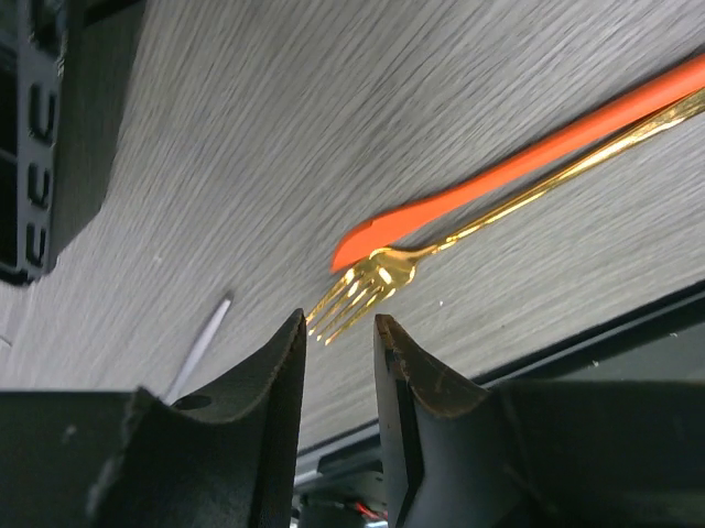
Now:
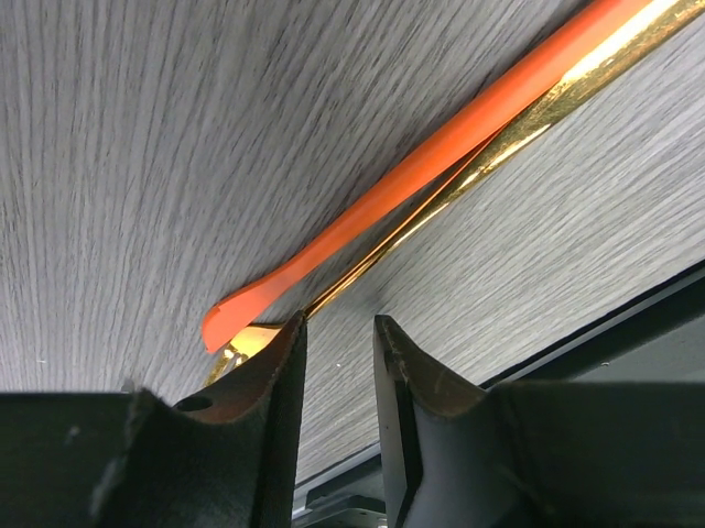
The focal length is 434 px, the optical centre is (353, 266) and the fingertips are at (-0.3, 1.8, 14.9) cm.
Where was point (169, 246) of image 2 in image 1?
[358, 154]
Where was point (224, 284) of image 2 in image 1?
[385, 200]
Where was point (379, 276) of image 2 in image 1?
[525, 214]
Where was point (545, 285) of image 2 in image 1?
[657, 246]
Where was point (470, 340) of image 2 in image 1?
[570, 292]
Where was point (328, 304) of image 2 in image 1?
[468, 235]
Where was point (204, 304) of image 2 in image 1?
[355, 218]
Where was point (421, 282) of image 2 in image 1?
[557, 226]
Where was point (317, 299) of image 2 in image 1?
[461, 229]
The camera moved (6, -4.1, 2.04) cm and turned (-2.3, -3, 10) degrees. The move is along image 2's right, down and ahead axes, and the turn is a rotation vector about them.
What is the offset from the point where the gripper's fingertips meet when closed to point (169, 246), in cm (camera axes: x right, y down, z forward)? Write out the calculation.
In image 1: (358, 154)
Lens distortion: small
With the camera's turn undone = (358, 154) rotated by (2.3, 3, -10) degrees = (360, 134)
Disparity in x = 360 - 169 = 191 px
Pixels from centre = 360 - 353 = 7 px
Depth = (focal length * move right - pixels from centre * move ahead) / disparity = (434 * 6 - 7 * 2.04) / 191 = (2604 - 14.28) / 191 = 2589.72 / 191 = 13.6 cm
Right of the camera = (x - centre x) * depth / focal length = (169 - 353) * 13.6 / 434 = -5.8 cm
Down from the camera = (y - centre y) * depth / focal length = (246 - 266) * 13.6 / 434 = -0.6 cm
Offset = (right, down, depth) - fingertips = (-5.8, -0.6, 13.6) - (-0.3, 1.8, 14.9) = (-5.5, -2.4, -1.3) cm
Is that point where the fingertips would close? no
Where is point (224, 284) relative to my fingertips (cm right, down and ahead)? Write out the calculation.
In image 1: (385, 200)
Lens distortion: small
With the camera's turn undone = (385, 200) rotated by (2.3, 3, -10) degrees = (395, 175)
Disparity in x = 395 - 224 = 171 px
Pixels from centre = 395 - 353 = 42 px
Depth = (focal length * move right - pixels from centre * move ahead) / disparity = (434 * 6 - 42 * 2.04) / 171 = (2604 - 85.68) / 171 = 2518.32 / 171 = 14.7 cm
Right of the camera = (x - centre x) * depth / focal length = (224 - 353) * 14.7 / 434 = -4.4 cm
Down from the camera = (y - centre y) * depth / focal length = (284 - 266) * 14.7 / 434 = 0.6 cm
Offset = (right, down, depth) - fingertips = (-4.4, 0.6, 14.7) - (-0.3, 1.8, 14.9) = (-4.1, -1.2, -0.2) cm
Is that point where the fingertips would close? maybe
